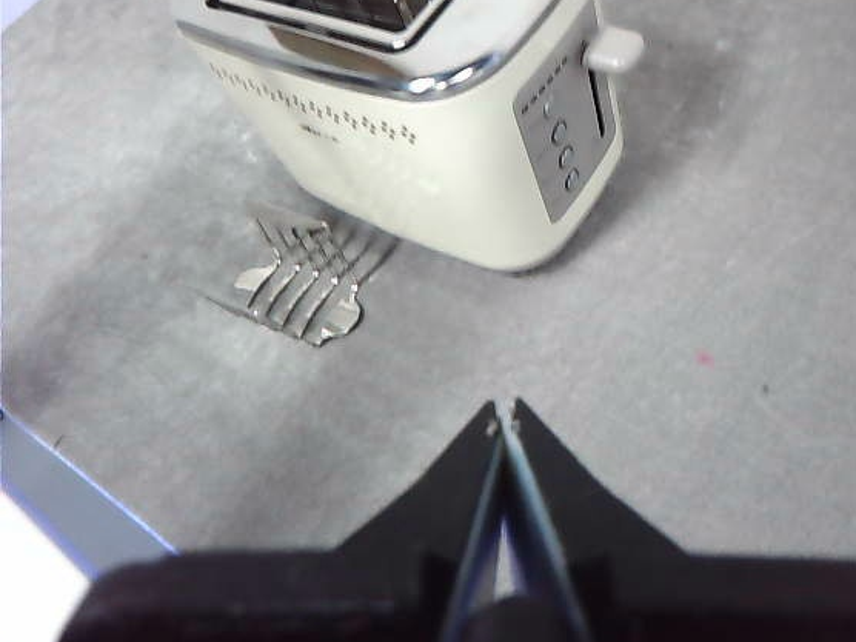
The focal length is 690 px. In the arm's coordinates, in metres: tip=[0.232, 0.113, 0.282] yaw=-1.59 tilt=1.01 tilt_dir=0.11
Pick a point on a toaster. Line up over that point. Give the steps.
Toaster: at (425, 66)
Where the gripper would land: below the picture
Offset right in the picture ~ -0.057 m
Offset up in the picture ~ 0.228 m
Picture right, in the arm's axes = (cos(yaw), sin(yaw)) = (cos(-1.59), sin(-1.59)) = (-0.019, -1.000)
Picture up, in the arm's axes = (-sin(yaw), cos(yaw)) = (1.000, -0.019)
Move = offset right * picture right + offset up * picture up = -0.057 * (-0.019, -1.000) + 0.228 * (1.000, -0.019) = (0.229, 0.053) m
Goal = tip + move = (0.232, 0.113) + (0.229, 0.053) = (0.461, 0.166) m
Distance to move = sqrt(0.229**2 + 0.053**2) = 0.235 m
Lined up to begin with (within 0.02 m)? 0.235 >= 0.02, so no
